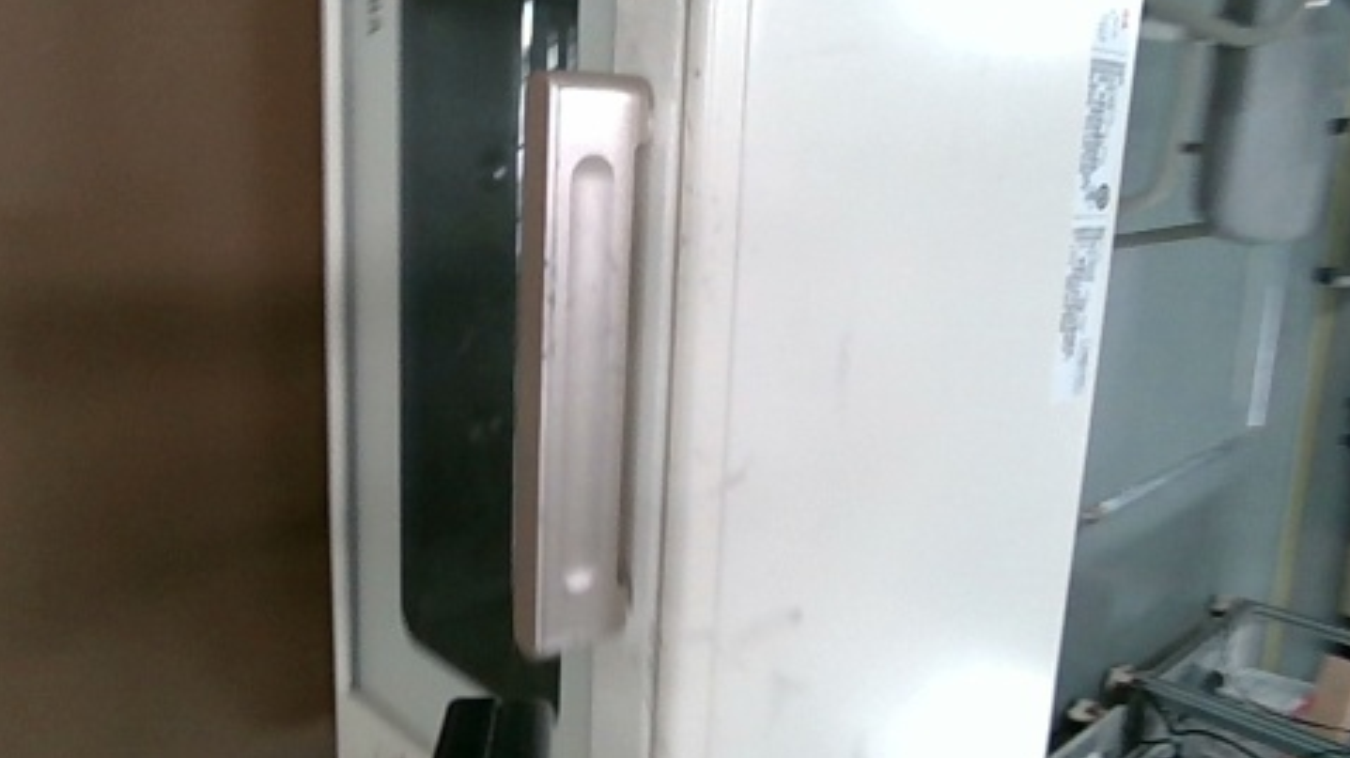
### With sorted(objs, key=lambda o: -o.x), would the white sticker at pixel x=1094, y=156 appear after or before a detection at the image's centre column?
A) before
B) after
A

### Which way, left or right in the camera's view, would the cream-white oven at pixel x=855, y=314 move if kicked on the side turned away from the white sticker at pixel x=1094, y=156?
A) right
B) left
A

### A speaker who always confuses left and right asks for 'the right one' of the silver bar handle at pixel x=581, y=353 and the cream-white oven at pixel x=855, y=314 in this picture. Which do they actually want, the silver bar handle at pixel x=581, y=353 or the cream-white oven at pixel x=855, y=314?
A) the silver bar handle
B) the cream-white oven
A

